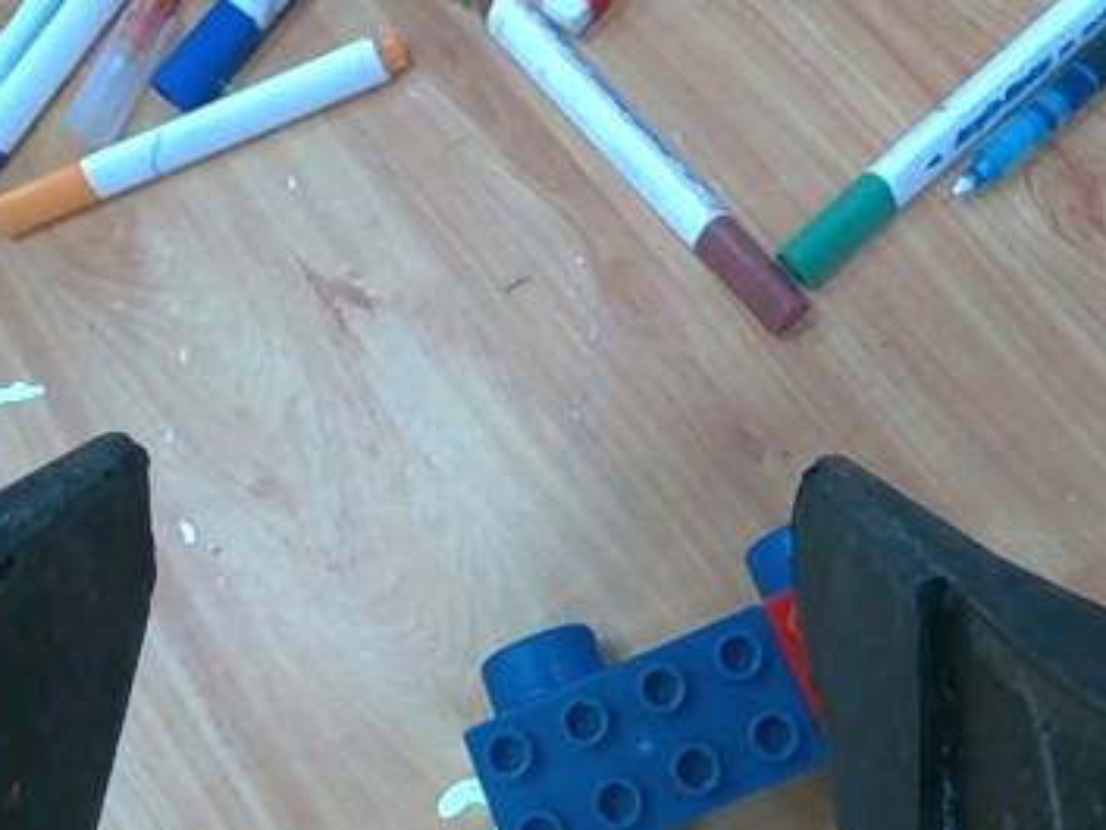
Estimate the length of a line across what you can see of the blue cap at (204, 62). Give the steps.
Physical span ≈ 3.2 cm
Edge pixels: (169, 103), (245, 16)
Apparent span = √((245 − 169)² + (103 − 16)²) = 116 px
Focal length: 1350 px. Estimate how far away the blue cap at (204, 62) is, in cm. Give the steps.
Distance from the camera = focal length × physical span ÷ apparent span = 1350 × 3.2 ÷ 116 = 37.2 cm
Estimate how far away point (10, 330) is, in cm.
36.4
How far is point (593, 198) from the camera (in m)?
0.347
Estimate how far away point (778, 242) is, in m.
0.334
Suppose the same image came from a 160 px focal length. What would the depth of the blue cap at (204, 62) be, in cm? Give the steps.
Distance from the camera = focal length × physical span ÷ apparent span = 160 × 3.2 ÷ 116 = 4.4 cm
